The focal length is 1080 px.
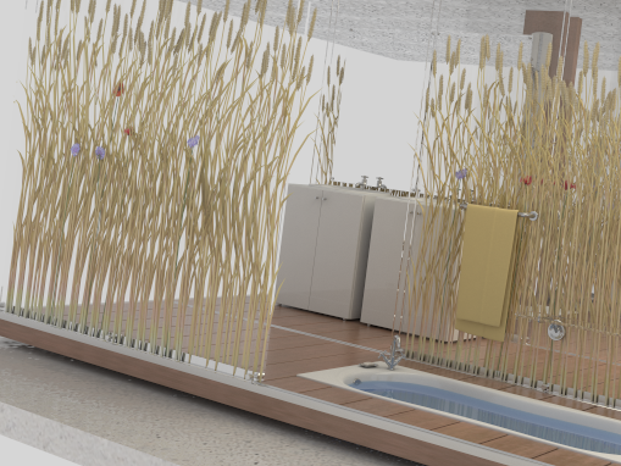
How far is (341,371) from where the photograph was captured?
5.19m

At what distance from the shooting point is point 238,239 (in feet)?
15.7

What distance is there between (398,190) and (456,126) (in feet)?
5.64

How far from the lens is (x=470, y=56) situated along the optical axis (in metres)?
5.51

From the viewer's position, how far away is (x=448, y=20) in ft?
18.3

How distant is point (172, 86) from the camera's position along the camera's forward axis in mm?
5039

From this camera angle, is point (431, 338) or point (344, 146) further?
point (344, 146)

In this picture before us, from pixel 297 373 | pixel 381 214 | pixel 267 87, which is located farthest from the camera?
pixel 381 214

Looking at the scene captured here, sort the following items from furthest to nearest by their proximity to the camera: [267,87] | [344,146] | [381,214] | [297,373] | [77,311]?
1. [344,146]
2. [381,214]
3. [77,311]
4. [297,373]
5. [267,87]

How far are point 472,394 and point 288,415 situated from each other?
3.38 feet

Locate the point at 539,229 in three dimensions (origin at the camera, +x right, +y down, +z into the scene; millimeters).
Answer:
(1126, -14, 5260)

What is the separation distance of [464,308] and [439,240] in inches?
15.6

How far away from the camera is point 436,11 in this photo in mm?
5631

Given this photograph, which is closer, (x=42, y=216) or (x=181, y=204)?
(x=181, y=204)

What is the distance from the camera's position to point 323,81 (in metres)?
7.63

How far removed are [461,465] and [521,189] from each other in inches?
66.6

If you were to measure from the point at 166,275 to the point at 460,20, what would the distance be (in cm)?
200

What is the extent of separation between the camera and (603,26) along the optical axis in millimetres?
5068

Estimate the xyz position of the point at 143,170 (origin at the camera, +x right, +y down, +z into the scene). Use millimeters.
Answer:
(-782, -298, 5143)

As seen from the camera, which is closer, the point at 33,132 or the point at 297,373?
the point at 297,373

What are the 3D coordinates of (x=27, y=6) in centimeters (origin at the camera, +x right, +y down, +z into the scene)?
(-147, -118, 567)

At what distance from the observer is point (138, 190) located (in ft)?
16.9

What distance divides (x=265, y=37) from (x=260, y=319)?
122 cm
